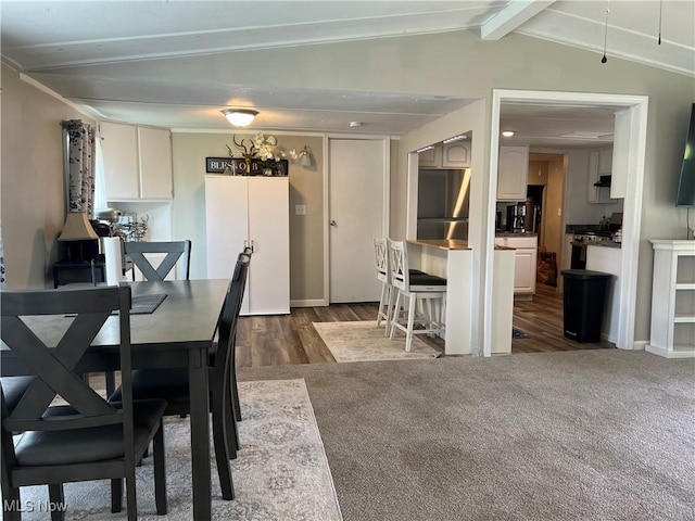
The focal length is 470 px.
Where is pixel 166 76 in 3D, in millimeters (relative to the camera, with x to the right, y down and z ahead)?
(-1246, -1269, 3230)

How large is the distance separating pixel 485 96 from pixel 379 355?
226 cm

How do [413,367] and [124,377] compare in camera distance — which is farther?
[413,367]

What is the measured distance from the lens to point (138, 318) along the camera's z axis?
186 cm

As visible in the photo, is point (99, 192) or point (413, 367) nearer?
point (413, 367)

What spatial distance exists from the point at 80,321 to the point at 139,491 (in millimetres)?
1050

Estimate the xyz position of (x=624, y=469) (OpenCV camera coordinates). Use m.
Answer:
(1.29, 0.97, 2.18)

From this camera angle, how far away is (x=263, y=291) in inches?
213

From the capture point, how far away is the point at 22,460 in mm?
1428

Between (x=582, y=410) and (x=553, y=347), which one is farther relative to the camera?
(x=553, y=347)

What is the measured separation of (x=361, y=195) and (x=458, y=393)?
3403mm

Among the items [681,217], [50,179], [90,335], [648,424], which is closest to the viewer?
[90,335]

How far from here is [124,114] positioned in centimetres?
459

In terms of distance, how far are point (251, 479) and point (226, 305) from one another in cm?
78

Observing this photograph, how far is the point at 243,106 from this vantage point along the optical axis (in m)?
4.15

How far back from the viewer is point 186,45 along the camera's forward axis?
3.07m

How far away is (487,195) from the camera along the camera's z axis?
3752 millimetres

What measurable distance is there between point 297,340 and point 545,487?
8.92 ft

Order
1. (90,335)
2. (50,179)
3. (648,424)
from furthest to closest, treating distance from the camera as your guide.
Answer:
(50,179) → (648,424) → (90,335)

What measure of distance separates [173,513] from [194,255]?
4122 millimetres

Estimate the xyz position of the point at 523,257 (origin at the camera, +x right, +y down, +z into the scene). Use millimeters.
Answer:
(2436, -37, 6469)

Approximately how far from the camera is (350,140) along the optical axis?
5875 mm

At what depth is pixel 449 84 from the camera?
3.62m
